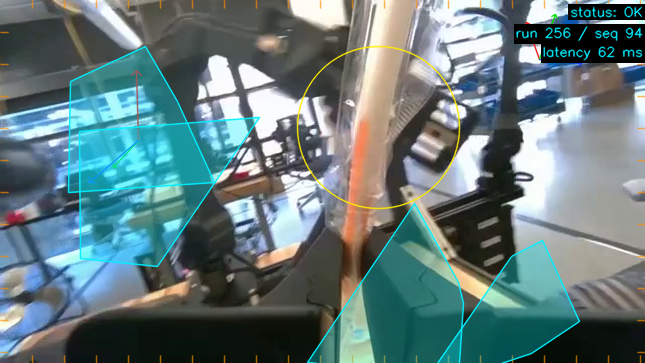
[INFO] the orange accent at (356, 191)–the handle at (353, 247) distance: 18 mm
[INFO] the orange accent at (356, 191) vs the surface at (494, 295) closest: the orange accent at (356, 191)
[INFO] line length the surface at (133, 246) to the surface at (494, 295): 4117 mm
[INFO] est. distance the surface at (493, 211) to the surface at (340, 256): 678 mm
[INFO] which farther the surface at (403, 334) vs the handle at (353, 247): the handle at (353, 247)
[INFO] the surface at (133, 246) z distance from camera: 3708 mm
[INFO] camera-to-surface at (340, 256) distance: 82 mm
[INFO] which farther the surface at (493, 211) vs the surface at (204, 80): the surface at (493, 211)
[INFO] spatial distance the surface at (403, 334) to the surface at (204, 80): 496 mm
